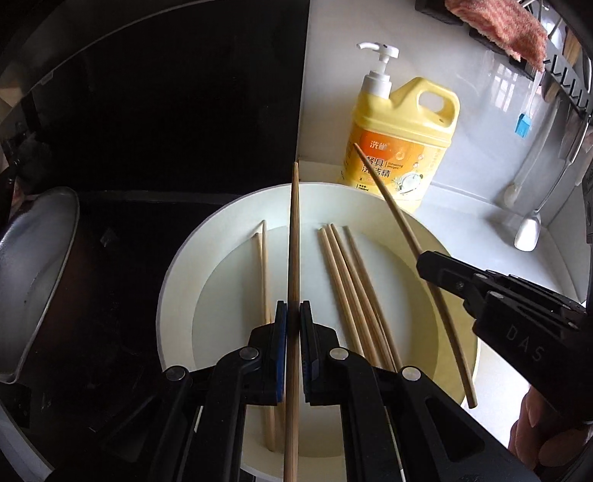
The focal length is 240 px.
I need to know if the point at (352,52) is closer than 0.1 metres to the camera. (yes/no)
no

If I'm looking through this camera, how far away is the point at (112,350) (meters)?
0.142 metres

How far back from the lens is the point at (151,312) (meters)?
0.200 metres

